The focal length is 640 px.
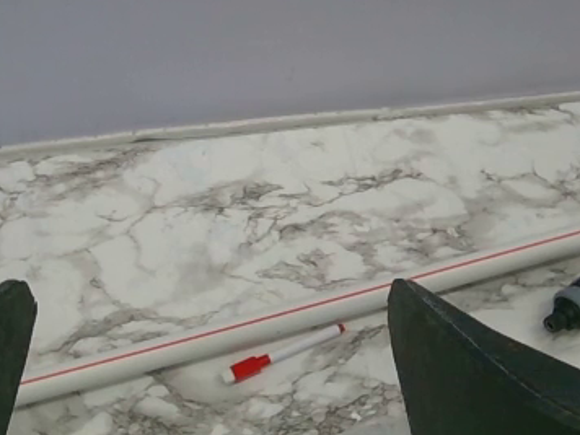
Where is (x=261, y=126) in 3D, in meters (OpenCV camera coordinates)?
(-0.031, -0.097, 0.682)

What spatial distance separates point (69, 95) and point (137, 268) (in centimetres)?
18.8

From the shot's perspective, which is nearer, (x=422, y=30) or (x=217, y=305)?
(x=217, y=305)

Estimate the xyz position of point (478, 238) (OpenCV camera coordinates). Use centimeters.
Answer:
(17.7, 2.0, 62.1)

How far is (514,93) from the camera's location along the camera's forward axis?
72.5cm

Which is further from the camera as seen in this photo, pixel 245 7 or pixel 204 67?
pixel 204 67

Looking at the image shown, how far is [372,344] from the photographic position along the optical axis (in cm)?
55.7

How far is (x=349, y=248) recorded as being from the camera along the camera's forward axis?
0.61 meters

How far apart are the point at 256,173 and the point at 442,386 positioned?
0.54 metres

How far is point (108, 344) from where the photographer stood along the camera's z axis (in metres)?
0.54

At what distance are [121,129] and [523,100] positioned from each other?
43.9cm

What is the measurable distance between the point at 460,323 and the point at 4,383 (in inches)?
3.59

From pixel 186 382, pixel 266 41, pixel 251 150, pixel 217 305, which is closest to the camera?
pixel 186 382

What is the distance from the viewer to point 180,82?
0.63m

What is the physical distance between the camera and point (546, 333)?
1.875ft

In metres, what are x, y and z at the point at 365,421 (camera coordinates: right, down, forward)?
(0.060, 0.164, 0.522)

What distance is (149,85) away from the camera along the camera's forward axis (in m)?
0.63

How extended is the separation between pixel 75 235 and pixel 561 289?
45.2 cm

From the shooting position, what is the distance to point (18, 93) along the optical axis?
603 mm

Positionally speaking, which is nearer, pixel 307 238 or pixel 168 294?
pixel 168 294

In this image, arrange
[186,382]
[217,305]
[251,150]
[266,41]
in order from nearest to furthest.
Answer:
[186,382]
[217,305]
[266,41]
[251,150]

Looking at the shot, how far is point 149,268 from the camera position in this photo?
0.58 m
